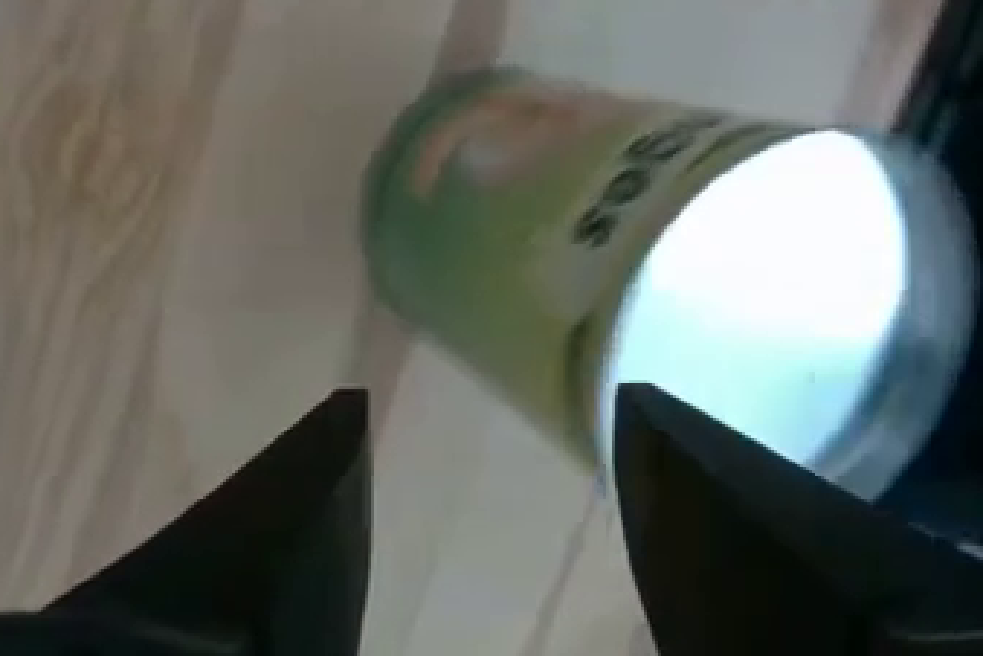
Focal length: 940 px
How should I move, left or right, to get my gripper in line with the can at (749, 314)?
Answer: Right
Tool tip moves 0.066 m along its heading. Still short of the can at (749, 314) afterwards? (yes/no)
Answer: No
